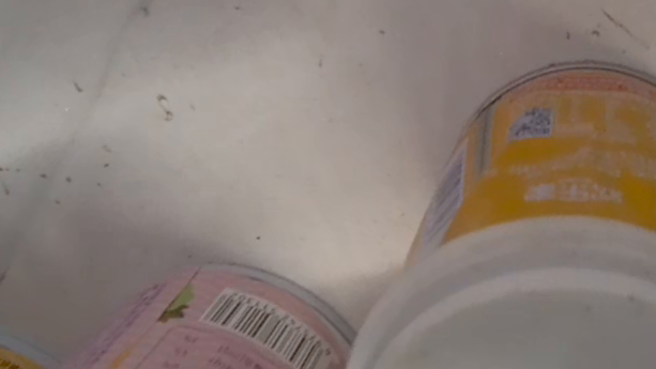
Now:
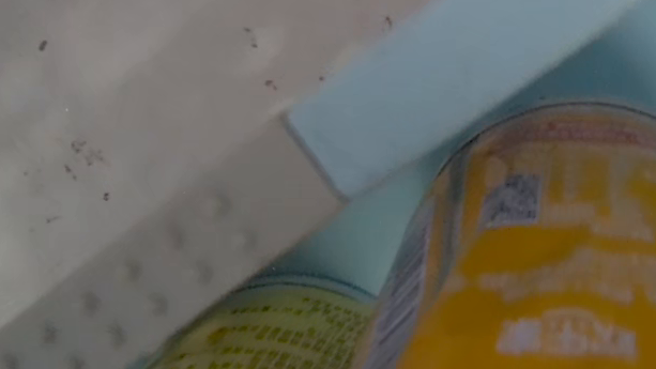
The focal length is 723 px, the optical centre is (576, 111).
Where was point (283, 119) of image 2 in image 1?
moved
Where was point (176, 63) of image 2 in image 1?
out of view
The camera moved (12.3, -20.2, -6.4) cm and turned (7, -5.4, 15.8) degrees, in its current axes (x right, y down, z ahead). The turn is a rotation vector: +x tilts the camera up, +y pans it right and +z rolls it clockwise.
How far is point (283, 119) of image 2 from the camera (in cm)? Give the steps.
In image 1: it moved, so can't triangulate
Depth ~ 7.0 cm
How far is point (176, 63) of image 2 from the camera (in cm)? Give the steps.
In image 1: out of view, so can't triangulate
Depth ~ 15.6 cm
